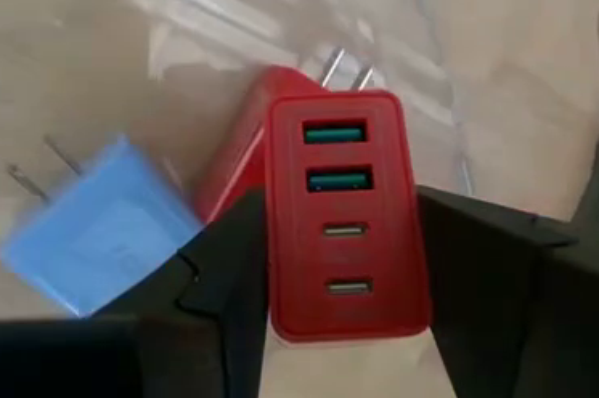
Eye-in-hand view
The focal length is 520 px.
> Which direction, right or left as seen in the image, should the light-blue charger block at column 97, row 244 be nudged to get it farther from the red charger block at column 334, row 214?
Left
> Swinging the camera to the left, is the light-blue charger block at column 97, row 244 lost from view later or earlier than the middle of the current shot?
Later
